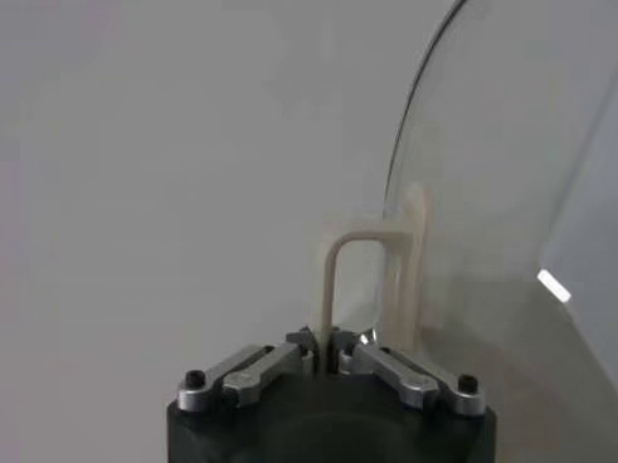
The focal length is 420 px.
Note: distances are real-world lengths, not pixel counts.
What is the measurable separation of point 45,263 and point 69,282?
51mm

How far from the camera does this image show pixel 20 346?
826mm

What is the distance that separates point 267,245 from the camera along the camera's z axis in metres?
0.663

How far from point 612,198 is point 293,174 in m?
0.392

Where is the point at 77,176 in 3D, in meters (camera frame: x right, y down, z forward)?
(-0.355, -0.084, 0.627)

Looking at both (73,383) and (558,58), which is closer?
(558,58)

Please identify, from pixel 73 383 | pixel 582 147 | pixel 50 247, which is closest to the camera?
pixel 582 147

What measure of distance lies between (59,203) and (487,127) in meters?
0.647

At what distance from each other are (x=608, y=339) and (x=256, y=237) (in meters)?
0.475

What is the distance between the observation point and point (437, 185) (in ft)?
1.896

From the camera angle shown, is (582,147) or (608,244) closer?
(608,244)

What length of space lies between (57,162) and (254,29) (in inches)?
14.70

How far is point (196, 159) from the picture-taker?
59.0cm

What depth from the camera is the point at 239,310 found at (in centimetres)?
74.2

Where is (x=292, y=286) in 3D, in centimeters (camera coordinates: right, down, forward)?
(-2.8, 9.3, 70.5)

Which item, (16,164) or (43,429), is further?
(43,429)

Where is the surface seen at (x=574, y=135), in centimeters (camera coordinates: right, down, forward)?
(33.4, -12.1, 52.2)

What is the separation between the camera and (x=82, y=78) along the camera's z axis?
0.540m

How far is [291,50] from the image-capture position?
0.500 meters

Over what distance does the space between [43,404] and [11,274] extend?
0.354 meters

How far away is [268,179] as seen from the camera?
59.8 cm

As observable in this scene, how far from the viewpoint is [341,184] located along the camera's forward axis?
1.943ft

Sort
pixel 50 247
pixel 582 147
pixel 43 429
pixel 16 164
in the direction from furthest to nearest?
1. pixel 43 429
2. pixel 50 247
3. pixel 16 164
4. pixel 582 147
